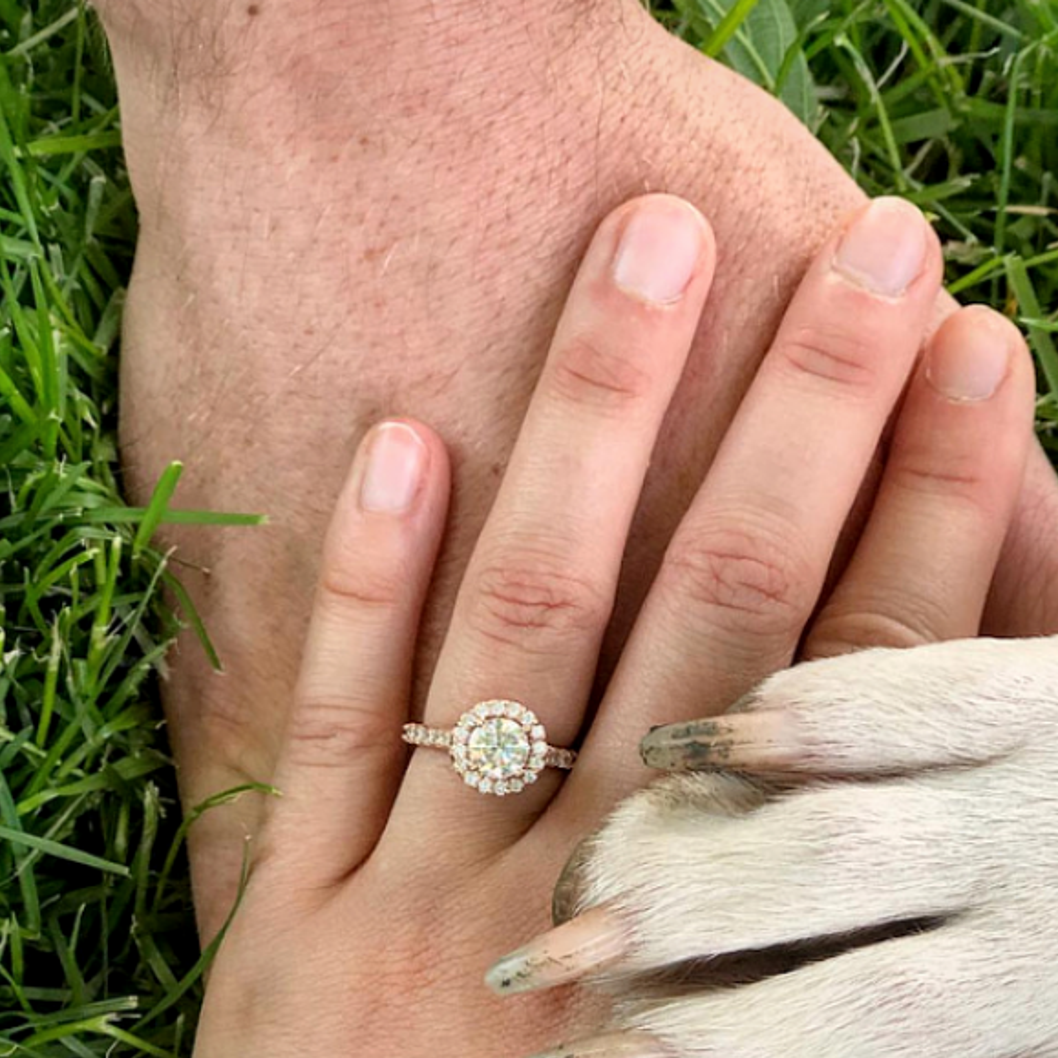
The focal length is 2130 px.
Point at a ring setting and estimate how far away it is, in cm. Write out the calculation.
Position in the image: (494, 746)
Opposite edges: (404, 733), (574, 759)
Apparent span = √((574 − 404)² + (759 − 733)²) = 172 px
Physical span ≈ 1.9 cm
Depth = focal length × physical span ÷ apparent span = 2130 × 1.9 ÷ 172 = 23.5 cm
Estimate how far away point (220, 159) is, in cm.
24.9
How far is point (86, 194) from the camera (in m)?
0.283
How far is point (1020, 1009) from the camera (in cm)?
19.2
